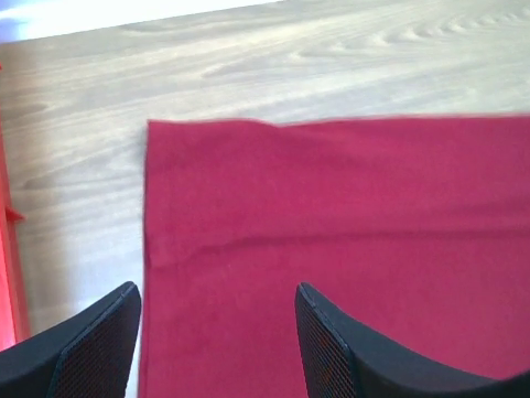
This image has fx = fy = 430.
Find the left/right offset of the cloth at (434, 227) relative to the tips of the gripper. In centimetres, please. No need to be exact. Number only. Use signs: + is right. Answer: 19
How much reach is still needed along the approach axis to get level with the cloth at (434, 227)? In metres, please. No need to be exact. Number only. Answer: 0.18
